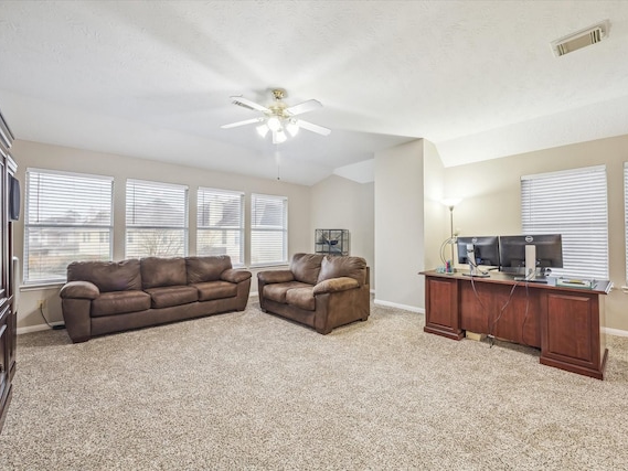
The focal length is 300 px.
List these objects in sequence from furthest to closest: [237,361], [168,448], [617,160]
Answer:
1. [617,160]
2. [237,361]
3. [168,448]

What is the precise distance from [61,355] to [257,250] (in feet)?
12.2

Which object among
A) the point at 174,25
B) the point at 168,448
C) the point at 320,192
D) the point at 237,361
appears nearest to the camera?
the point at 168,448

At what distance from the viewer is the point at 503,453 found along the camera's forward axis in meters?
1.67

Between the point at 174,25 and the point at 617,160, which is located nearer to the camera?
the point at 174,25

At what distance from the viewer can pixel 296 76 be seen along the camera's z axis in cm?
287

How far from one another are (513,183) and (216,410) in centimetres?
489

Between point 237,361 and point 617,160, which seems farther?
point 617,160

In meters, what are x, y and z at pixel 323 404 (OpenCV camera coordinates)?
(0.08, 1.26, 2.20)

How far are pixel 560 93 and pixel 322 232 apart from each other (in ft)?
15.7

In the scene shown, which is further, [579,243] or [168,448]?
[579,243]

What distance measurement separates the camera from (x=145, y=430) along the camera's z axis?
1.93 m

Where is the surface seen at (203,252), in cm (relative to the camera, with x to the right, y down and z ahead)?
(-208, 31, 568)

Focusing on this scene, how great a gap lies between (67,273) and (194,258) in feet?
5.40

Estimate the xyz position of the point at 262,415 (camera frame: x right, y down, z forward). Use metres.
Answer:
(-0.36, 1.26, 2.08)

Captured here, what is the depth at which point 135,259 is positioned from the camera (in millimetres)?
4601

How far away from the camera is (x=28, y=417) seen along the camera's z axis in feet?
6.88

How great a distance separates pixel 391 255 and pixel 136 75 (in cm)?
423

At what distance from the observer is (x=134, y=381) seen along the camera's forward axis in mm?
2597

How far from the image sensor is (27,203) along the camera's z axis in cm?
405

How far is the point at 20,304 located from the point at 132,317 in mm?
1484

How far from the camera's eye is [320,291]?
3778 mm

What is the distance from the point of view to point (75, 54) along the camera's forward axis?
2.58m
